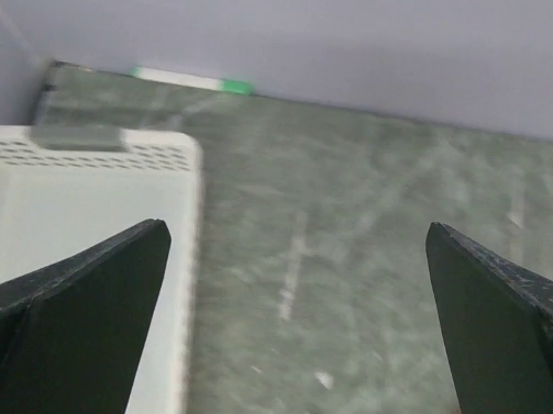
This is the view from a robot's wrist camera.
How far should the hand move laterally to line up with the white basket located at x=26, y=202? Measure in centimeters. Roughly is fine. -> 27 cm to the left.
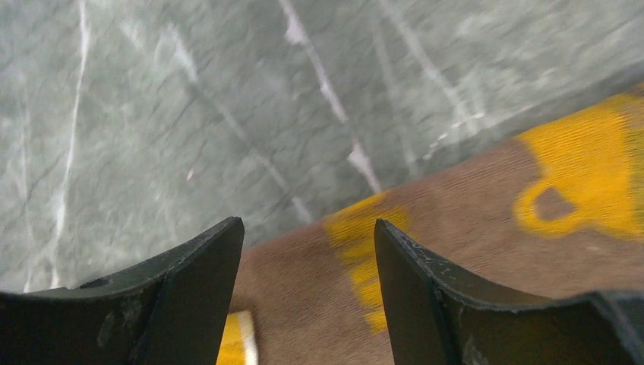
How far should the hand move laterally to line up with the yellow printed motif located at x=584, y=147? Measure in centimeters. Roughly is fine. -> 13 cm to the right.
